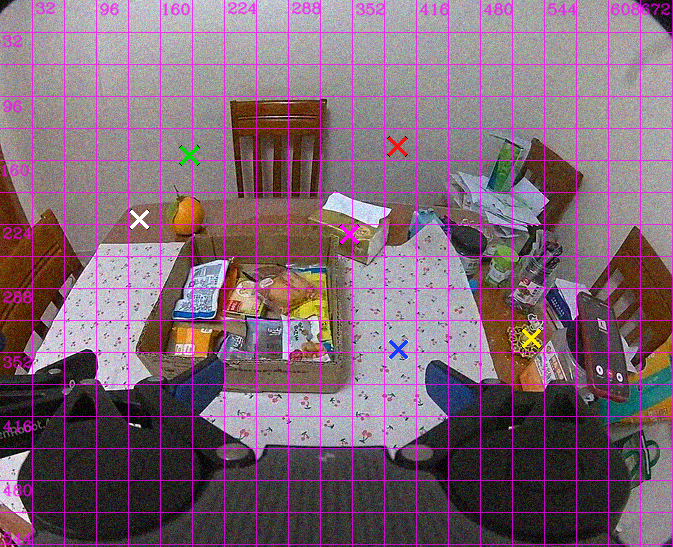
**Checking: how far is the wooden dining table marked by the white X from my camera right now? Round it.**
68 centimeters

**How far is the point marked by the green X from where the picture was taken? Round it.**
126 centimeters

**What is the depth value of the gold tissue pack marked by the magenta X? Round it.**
56 centimeters

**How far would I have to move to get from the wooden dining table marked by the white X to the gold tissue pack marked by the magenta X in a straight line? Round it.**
53 centimeters

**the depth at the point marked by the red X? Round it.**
128 centimeters

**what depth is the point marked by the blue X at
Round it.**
46 centimeters

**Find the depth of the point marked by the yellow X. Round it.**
47 centimeters

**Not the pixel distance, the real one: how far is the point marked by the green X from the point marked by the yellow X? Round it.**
146 centimeters

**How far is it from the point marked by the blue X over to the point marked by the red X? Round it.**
112 centimeters

